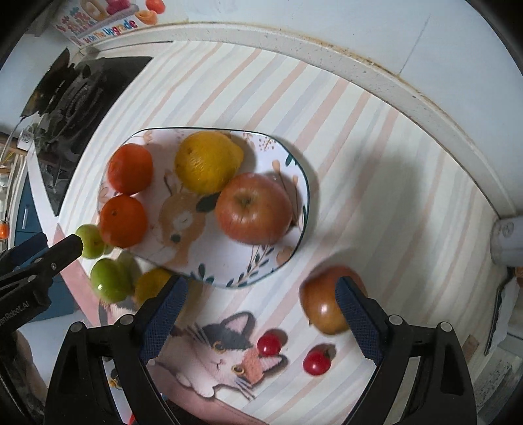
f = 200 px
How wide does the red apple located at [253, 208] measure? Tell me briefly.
Close to 6.1 cm.

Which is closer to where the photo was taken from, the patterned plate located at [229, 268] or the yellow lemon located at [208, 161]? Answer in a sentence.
The yellow lemon is closest.

